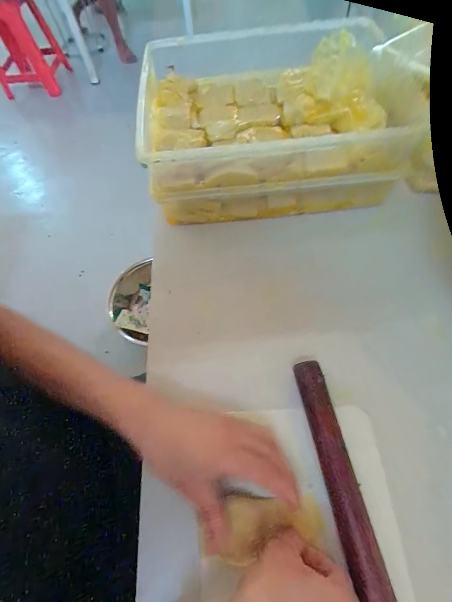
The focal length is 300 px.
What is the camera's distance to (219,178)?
1.296ft

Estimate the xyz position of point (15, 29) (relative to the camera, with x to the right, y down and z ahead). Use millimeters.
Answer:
(-1007, -1296, 1410)

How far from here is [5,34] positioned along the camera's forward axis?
1494mm

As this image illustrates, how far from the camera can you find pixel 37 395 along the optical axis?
284 mm

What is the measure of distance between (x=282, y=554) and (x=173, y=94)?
0.626m

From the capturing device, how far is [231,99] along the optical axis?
0.490m

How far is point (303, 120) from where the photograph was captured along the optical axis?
43.8cm

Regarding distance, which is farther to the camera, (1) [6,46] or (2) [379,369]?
(1) [6,46]

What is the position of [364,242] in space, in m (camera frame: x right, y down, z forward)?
(0.213, -0.091, 0.456)

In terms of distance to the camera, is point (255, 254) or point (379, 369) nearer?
point (255, 254)

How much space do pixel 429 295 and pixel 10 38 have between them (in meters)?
2.208

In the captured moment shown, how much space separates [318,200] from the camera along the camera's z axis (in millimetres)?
431

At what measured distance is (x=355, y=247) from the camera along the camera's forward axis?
460 millimetres

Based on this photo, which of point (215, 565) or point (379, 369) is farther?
point (379, 369)

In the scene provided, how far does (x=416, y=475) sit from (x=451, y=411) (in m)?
0.126

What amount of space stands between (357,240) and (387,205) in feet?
0.203

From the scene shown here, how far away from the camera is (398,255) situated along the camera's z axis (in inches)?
18.71

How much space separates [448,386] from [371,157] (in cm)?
41.4

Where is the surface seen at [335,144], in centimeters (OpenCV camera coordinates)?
(13.5, -19.2, 36.3)

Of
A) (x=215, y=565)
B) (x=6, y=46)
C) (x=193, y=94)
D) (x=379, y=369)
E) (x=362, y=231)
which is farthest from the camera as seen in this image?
(x=6, y=46)

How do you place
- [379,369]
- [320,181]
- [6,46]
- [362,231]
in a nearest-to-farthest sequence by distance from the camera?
[320,181]
[362,231]
[379,369]
[6,46]

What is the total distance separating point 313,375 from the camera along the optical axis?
1.050 ft

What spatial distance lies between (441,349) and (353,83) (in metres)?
0.453
